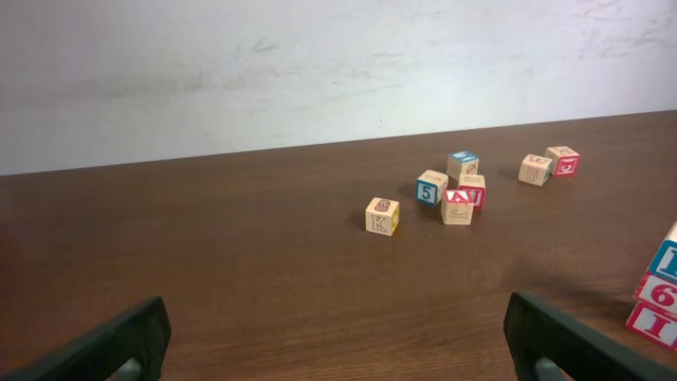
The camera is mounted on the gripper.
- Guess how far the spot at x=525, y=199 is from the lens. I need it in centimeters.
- 43.6 cm.
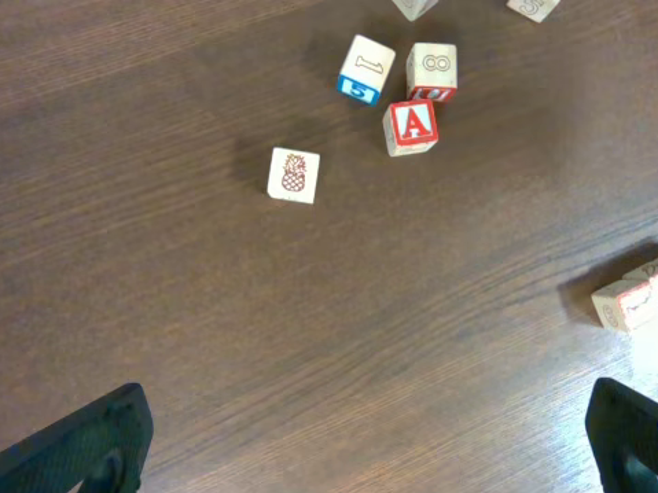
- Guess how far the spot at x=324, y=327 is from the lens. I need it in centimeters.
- 32.1 cm.
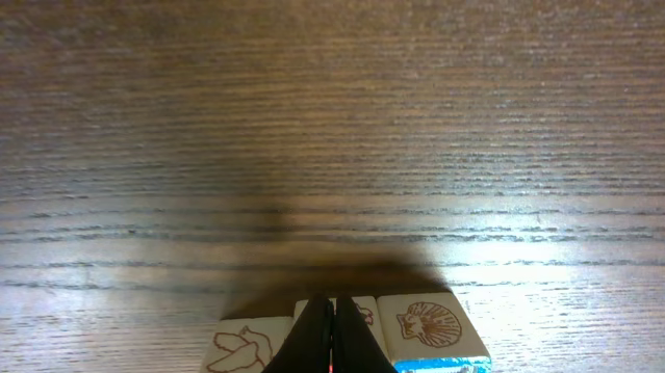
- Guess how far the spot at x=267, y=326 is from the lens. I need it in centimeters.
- 12.2 cm.
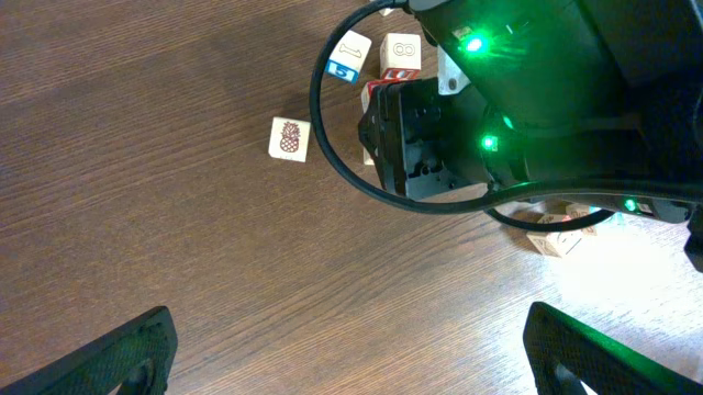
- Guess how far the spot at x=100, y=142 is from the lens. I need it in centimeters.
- 30.0 cm.
